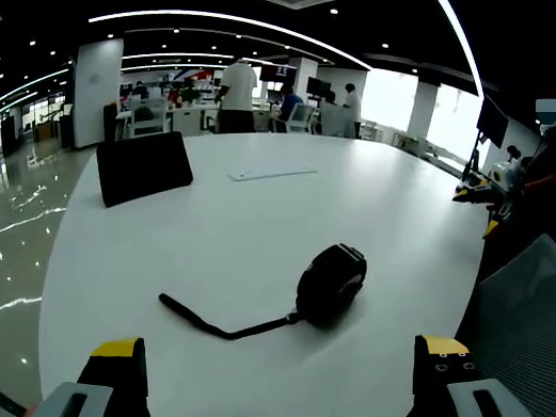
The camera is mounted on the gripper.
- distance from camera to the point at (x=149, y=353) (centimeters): 17
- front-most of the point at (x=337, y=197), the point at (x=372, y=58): point at (x=337, y=197)
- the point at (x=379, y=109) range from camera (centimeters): 550
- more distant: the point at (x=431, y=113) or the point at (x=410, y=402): point at (x=431, y=113)
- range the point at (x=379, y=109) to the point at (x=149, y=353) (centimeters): 678
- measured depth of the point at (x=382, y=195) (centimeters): 65
